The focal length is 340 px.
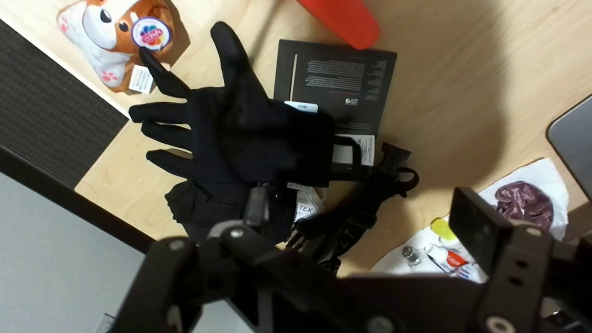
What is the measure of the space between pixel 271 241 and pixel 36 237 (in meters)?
1.107

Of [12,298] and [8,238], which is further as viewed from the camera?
[8,238]

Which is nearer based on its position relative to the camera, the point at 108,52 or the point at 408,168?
the point at 108,52

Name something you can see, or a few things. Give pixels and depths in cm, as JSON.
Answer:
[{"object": "flat black box", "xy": [342, 74], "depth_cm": 36.3}, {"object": "plush dog", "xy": [108, 27], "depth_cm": 34.3}, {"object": "buckled black strap", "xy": [354, 218], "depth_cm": 42.8}, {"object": "maroon scrunchie", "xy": [525, 205], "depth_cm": 43.6}, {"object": "black gloves", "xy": [259, 138], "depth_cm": 35.6}, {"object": "white sheet", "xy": [557, 188], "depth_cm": 43.4}]

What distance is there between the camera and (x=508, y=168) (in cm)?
43.4

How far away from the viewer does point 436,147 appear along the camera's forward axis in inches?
16.34

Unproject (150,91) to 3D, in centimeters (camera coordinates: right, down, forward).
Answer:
(-18.3, -9.5, 42.2)

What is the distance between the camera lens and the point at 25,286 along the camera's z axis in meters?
1.005

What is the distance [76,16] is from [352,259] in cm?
45.6

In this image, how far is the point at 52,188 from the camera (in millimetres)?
1263

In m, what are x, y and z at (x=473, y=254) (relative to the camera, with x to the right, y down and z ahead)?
(0.073, 0.036, 0.141)

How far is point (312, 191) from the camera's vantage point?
17.21 inches

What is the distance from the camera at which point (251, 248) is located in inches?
4.20

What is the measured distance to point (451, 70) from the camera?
0.370m

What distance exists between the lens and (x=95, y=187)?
0.429m

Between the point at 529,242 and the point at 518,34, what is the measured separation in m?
0.330

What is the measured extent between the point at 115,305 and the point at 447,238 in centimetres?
117.1

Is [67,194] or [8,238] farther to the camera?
[67,194]
